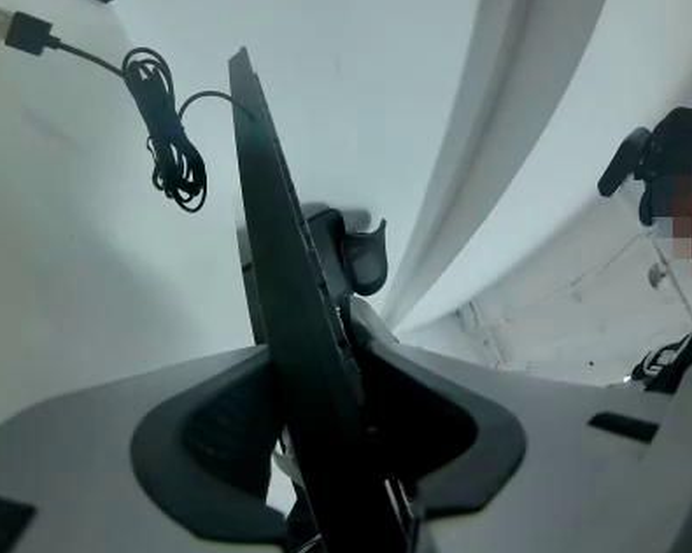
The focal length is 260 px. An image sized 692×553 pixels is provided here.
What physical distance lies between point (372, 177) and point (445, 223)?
49.0cm

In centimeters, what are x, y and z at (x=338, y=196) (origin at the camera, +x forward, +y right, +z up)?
(66.3, -1.7, 20.6)

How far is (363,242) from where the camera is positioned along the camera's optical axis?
2.748 ft

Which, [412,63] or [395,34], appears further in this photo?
[412,63]

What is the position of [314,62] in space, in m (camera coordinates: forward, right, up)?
(0.321, -0.046, 0.329)

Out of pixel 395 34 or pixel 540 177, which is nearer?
pixel 395 34

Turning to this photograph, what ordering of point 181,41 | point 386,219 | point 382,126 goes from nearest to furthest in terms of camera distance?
point 181,41, point 382,126, point 386,219

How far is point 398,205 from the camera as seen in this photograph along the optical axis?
0.784 meters

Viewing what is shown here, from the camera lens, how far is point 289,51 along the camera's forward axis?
0.294 metres

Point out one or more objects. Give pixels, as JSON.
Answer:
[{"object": "keyboard", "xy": [296, 282]}]

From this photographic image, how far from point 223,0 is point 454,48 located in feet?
1.298

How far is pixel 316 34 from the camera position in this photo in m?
0.278

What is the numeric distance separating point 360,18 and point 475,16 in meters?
0.219

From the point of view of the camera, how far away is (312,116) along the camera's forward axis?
417mm

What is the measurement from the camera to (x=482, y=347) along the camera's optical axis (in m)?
2.440

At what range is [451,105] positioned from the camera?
1.566ft

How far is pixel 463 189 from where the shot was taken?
2.665ft

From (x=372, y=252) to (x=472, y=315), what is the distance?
6.394 feet
